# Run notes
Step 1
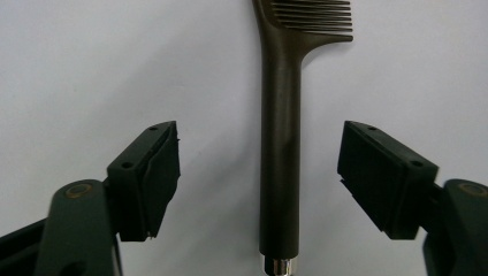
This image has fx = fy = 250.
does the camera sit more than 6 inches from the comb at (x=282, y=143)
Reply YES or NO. NO
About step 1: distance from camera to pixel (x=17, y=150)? 5.1 inches
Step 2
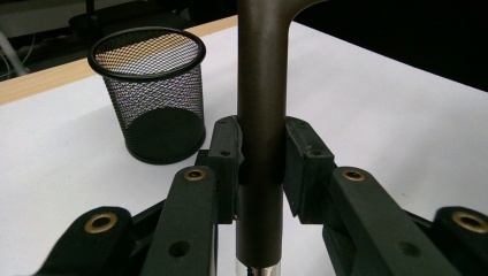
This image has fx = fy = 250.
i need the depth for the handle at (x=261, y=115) 3.3 inches
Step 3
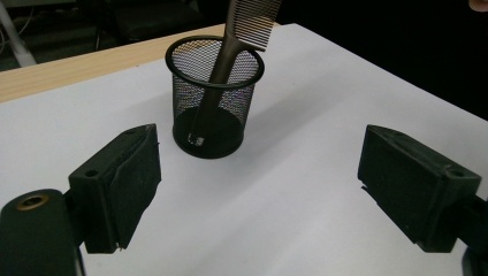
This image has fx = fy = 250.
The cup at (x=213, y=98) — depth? 8.4 inches
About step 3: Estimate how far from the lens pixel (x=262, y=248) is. 8.5 inches
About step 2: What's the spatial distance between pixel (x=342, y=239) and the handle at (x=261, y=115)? 1.7 inches
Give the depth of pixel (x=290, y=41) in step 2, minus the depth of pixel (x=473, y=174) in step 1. 12.8 inches
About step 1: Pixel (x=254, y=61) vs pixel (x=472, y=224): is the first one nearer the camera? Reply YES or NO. NO
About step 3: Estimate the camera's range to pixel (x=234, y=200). 9.6 inches
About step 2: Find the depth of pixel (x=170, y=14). 42.7 inches
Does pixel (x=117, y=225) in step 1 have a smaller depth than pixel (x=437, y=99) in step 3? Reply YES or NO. YES
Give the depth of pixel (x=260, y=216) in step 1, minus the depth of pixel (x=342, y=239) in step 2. 2.2 inches
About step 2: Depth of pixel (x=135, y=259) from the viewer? 2.4 inches
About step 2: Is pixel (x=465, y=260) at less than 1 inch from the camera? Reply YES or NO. NO
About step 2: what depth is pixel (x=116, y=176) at 9.0 inches
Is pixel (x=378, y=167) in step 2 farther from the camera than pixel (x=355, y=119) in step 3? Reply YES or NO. NO
